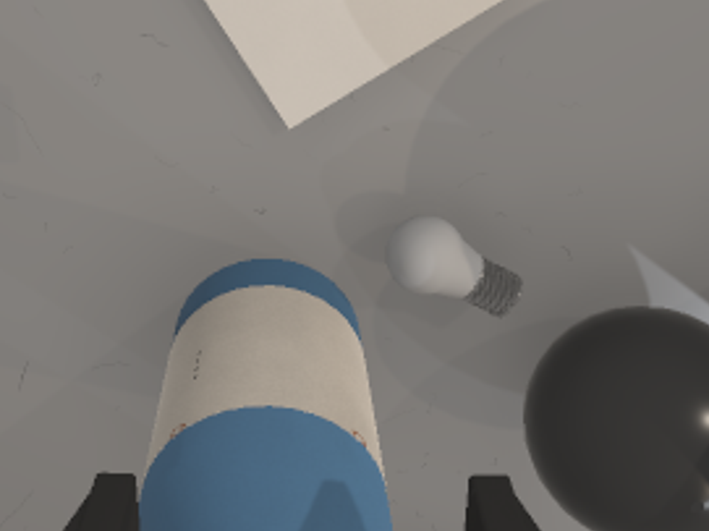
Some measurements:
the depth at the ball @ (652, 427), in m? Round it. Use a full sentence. Along the camera's viewing axis, the ball @ (652, 427) is 0.19 m out.
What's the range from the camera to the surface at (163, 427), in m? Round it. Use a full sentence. The z-distance from the camera to the surface at (163, 427) is 0.17 m.
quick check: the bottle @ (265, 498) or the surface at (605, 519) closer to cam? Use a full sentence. Of the two, the bottle @ (265, 498) and the surface at (605, 519), the one nearest the camera is the bottle @ (265, 498).
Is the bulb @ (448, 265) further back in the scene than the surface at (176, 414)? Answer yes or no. Yes.
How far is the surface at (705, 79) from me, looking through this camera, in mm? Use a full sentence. The surface at (705, 79) has a depth from the camera of 210 mm.
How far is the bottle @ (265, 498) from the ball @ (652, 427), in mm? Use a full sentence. In the real scene, the bottle @ (265, 498) and the ball @ (652, 427) are separated by 88 mm, point to point.
